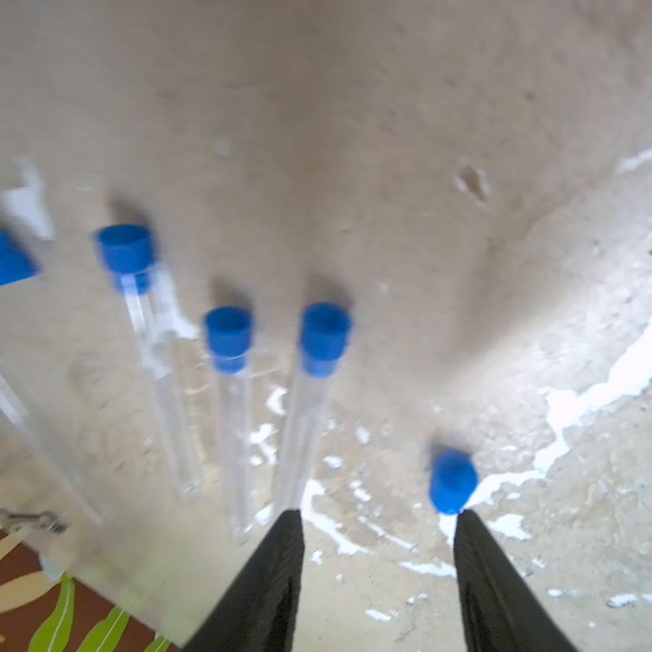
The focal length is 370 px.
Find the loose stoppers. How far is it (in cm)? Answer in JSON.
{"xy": [450, 483], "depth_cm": 13.6}
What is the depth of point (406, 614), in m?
0.223
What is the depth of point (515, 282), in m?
0.098
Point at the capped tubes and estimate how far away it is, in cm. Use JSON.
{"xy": [233, 422], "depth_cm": 17.6}
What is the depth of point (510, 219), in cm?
9.1
